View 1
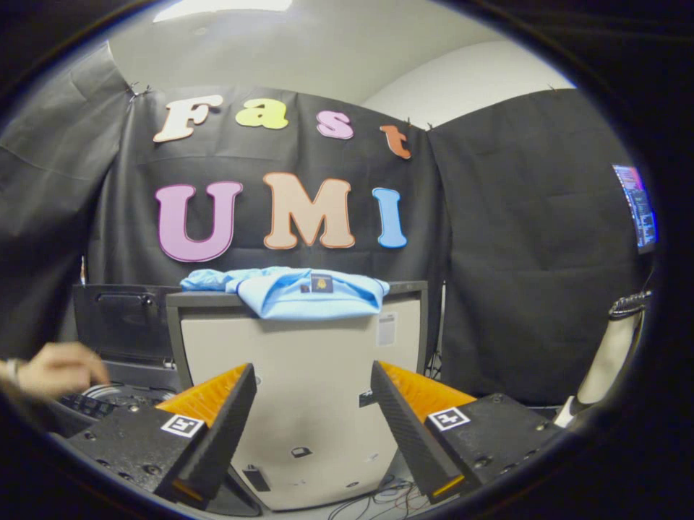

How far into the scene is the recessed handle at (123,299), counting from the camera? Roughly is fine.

Approx. 49 centimetres.

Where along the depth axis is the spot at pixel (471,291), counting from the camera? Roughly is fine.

Approx. 102 centimetres.

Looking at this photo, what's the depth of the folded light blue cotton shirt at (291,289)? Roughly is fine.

Approx. 26 centimetres.

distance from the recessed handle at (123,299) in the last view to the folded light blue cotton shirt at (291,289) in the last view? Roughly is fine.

Approx. 69 centimetres.

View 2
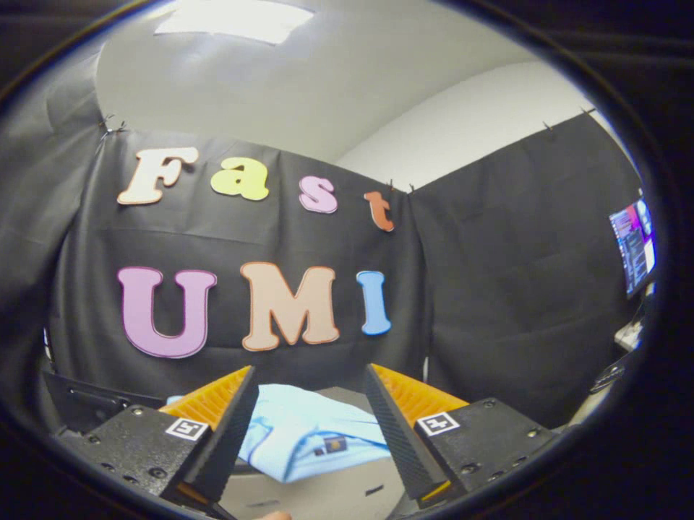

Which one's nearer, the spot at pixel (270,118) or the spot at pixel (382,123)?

The spot at pixel (270,118).

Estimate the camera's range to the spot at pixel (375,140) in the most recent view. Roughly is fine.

Approx. 214 centimetres.

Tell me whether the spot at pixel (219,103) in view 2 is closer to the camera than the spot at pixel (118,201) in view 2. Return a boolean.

False

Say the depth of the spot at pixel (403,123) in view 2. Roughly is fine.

Approx. 190 centimetres.

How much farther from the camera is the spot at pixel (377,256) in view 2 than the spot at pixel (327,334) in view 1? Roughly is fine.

73 centimetres.

